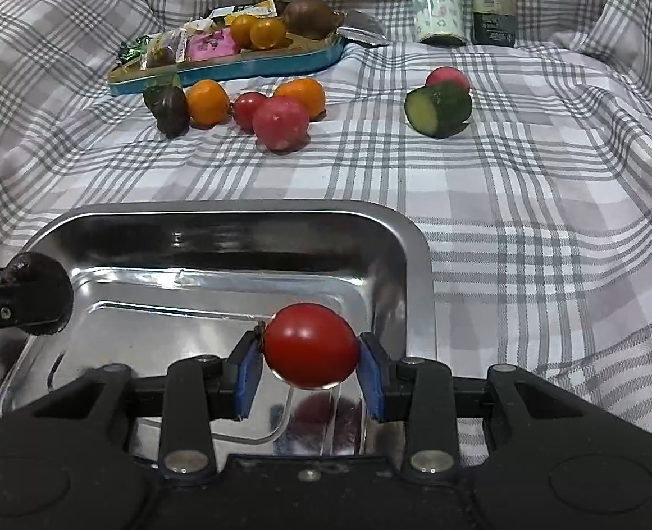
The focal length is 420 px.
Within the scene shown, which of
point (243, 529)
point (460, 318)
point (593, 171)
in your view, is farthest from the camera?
point (593, 171)

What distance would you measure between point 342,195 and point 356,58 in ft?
0.76

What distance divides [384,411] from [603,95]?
0.34 metres

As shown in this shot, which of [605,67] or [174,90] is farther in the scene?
[605,67]

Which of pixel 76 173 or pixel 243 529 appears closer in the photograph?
pixel 243 529

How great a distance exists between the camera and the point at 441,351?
0.593 ft

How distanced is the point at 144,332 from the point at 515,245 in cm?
21.1

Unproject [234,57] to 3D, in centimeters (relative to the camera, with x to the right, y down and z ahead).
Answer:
(-10.0, -22.8, 41.6)

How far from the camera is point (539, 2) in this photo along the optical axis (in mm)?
418

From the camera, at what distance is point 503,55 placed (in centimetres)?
39.1

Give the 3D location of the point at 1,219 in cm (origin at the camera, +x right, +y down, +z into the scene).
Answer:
(-26.8, -3.3, 27.0)

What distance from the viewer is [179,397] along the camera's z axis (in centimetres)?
7.6

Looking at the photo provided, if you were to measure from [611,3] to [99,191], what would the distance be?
59.2 centimetres

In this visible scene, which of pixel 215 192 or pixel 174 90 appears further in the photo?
pixel 174 90

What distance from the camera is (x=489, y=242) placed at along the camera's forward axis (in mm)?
216

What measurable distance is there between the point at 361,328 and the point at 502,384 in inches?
4.93

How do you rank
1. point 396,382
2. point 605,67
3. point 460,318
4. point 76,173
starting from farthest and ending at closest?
point 605,67
point 76,173
point 460,318
point 396,382

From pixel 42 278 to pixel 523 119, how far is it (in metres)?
0.35

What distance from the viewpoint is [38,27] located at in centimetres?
40.7

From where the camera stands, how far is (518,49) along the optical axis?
415 millimetres

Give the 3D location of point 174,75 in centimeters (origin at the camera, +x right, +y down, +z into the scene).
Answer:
(-16.3, -20.4, 40.0)

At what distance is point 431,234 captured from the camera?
22.4 cm

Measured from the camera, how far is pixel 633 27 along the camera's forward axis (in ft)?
1.11
